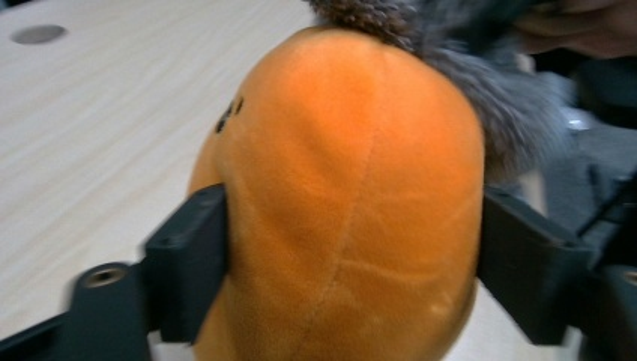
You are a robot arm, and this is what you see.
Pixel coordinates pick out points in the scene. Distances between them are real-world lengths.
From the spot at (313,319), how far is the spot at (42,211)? 217 millimetres.
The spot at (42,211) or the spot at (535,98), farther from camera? The spot at (42,211).
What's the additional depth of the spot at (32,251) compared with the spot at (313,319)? 111 millimetres.
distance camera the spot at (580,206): 1114 millimetres.
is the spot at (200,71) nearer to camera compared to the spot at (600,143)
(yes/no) Yes.
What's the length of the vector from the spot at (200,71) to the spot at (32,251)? 209 millimetres.
